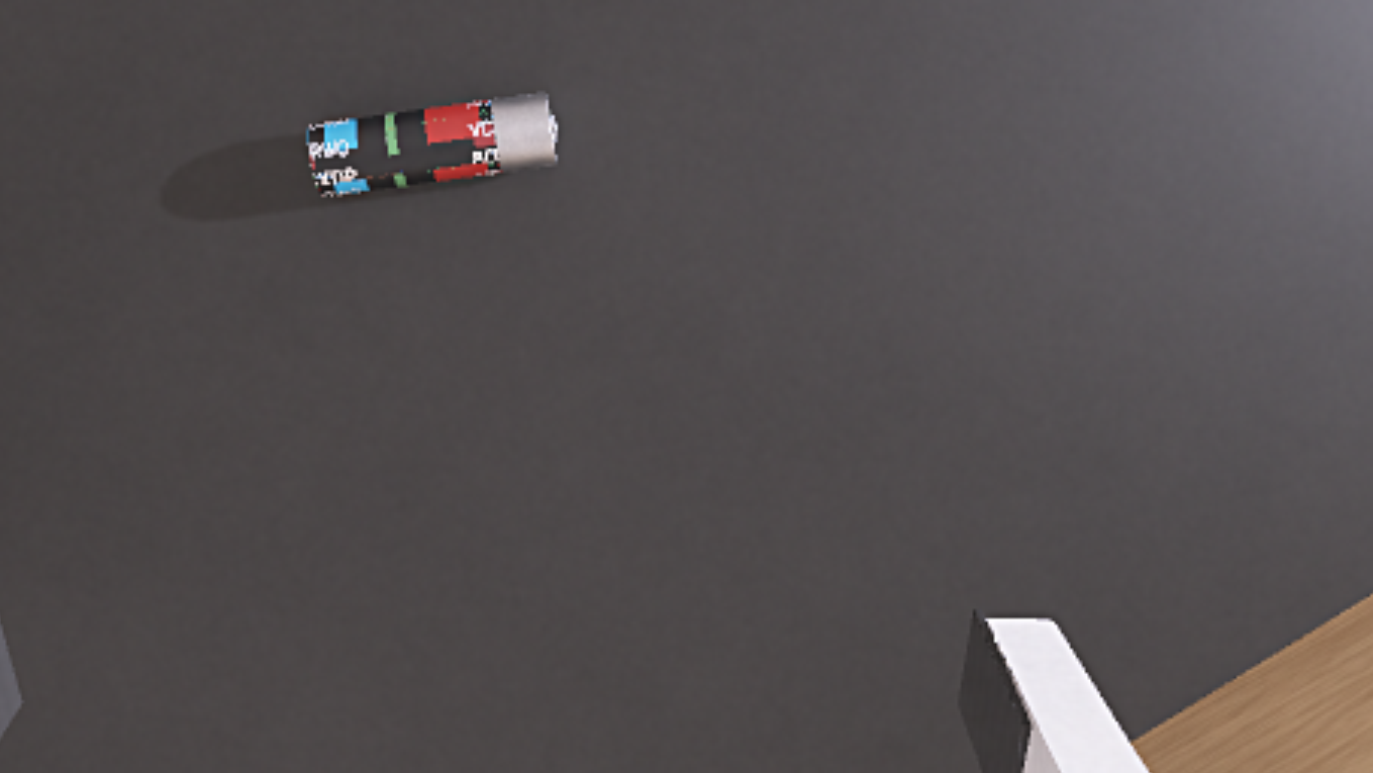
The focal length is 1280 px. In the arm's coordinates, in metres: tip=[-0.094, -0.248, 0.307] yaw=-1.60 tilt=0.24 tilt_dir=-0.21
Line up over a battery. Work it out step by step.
Battery: at (431, 143)
Spot straight below the gripper: (535, 255)
Error right in the image ≈ -0.029 m
Error up in the image ≈ 0.034 m
Image right, in the arm's axes = (cos(yaw), sin(yaw)) = (cos(-1.60), sin(-1.60)) = (-0.029, -1.000)
Image up, in the arm's axes = (-sin(yaw), cos(yaw)) = (1.000, -0.029)
Move = error right × image right + error up × image up = -0.029 × (-0.029, -1.000) + 0.034 × (1.000, -0.029) = (0.035, 0.028) m
New position = tip + move = (-0.094, -0.248) + (0.035, 0.028) = (-0.059, -0.220) m
Distance to move = √(0.035² + 0.028²) = 0.045 m
Lined up before moving (within 0.02 m)? 0.045 ≥ 0.02, so no
